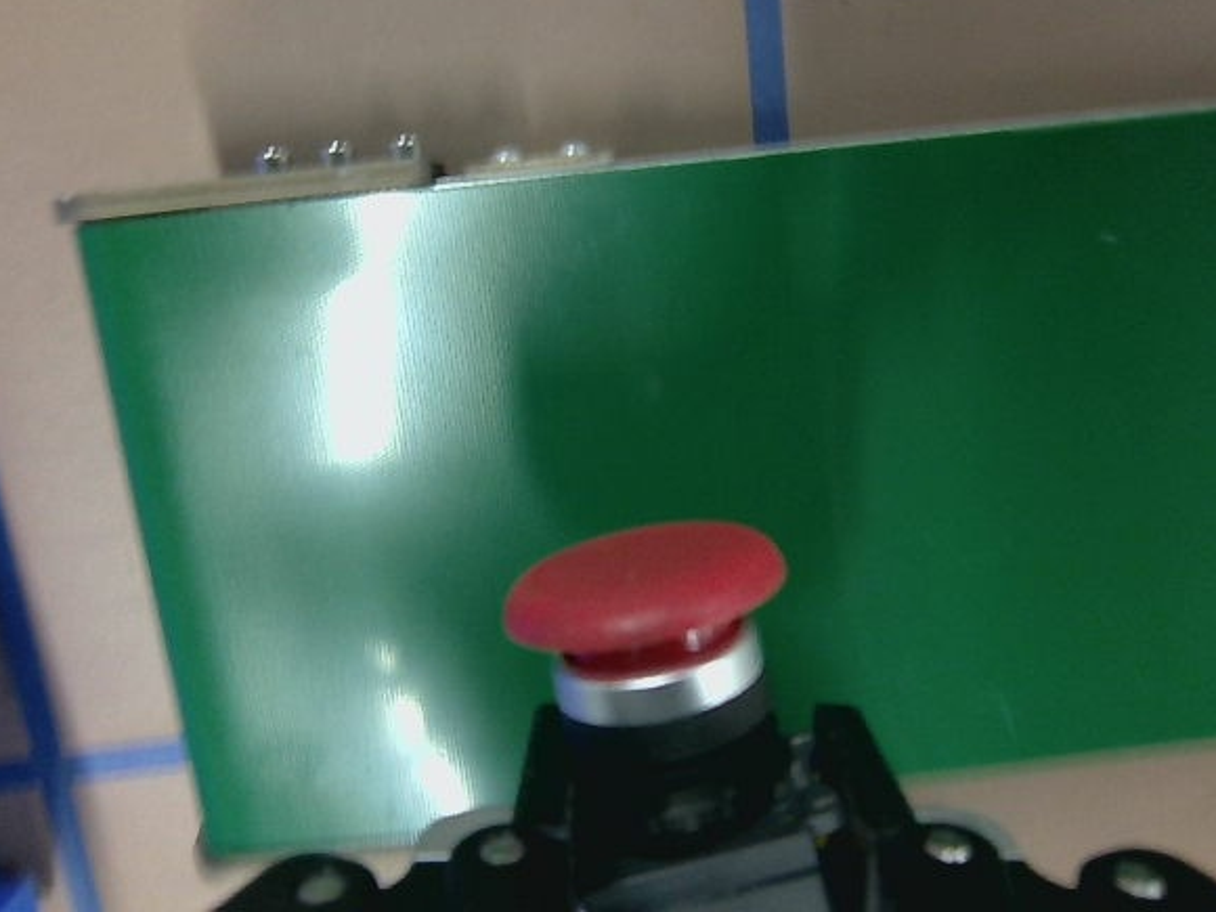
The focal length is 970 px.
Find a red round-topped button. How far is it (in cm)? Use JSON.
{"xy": [634, 592], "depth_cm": 14.2}
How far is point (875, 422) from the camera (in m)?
0.218
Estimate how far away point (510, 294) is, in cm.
21.0
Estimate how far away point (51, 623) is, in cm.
29.4
